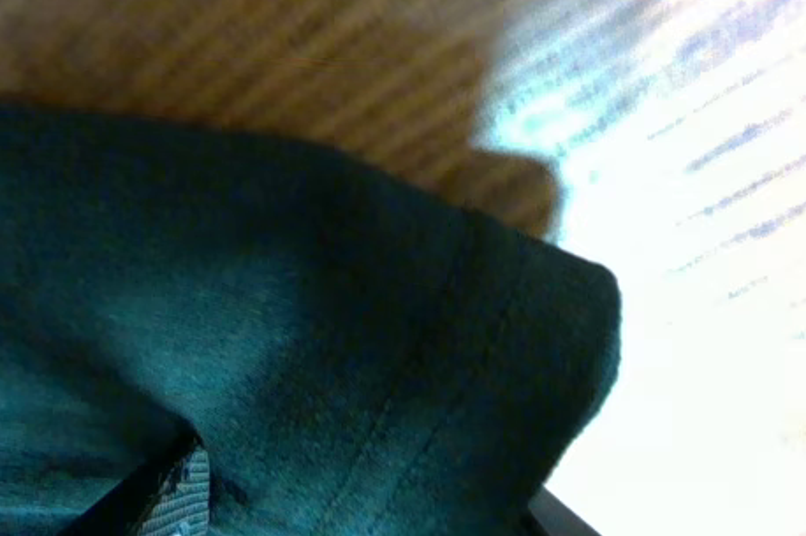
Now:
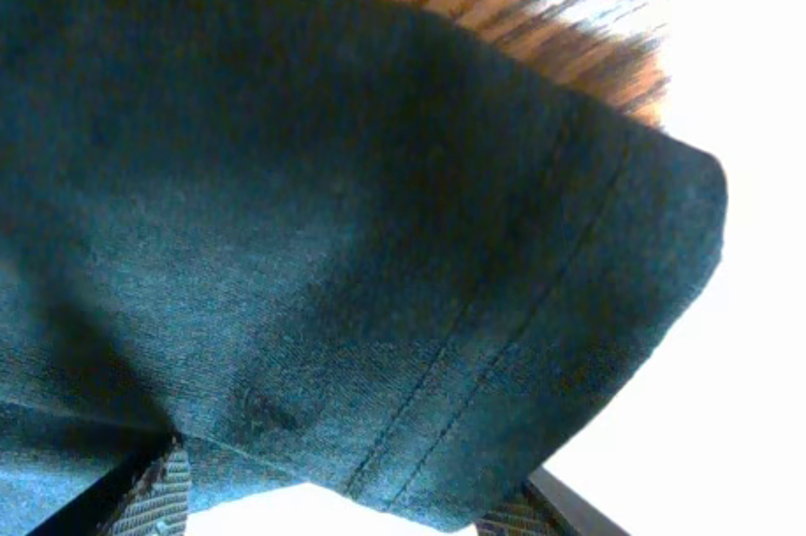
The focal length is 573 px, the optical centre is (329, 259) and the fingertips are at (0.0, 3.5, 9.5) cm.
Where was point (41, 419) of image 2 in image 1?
out of view
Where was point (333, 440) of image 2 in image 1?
[279, 518]
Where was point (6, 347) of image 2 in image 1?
out of view
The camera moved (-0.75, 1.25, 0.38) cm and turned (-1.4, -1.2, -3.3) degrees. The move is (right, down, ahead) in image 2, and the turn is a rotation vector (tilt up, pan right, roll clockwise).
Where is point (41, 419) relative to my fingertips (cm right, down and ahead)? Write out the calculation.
Same point in image 1: out of view, so can't triangulate
Depth by eye ≈ 8.8 cm
Right of the camera = (x − centre x) × depth / focal length = (41 − 329) × 8.8 / 573 = -4.4 cm
Down from the camera = (y − centre y) × depth / focal length = (419 − 259) × 8.8 / 573 = 2.5 cm
From the fingertips = (right, down, depth) − fingertips = (-4.4, 2.5, 8.8) − (0.0, 3.5, 9.5) = (-4.4, -1.0, -0.7) cm
Between the fingers? maybe
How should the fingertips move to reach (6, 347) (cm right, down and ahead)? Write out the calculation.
Same point in image 1: out of view, so can't triangulate
Depth by eye ≈ 7.9 cm
Right of the camera = (x − centre x) × depth / focal length = (6 − 329) × 7.9 / 573 = -4.5 cm
Down from the camera = (y − centre y) × depth / focal length = (347 − 259) × 7.9 / 573 = 1.2 cm
From the fingertips = (right, down, depth) − fingertips = (-4.5, 1.2, 7.9) − (0.0, 3.5, 9.5) = (-4.5, -2.3, -1.6) cm
Between the fingers? no
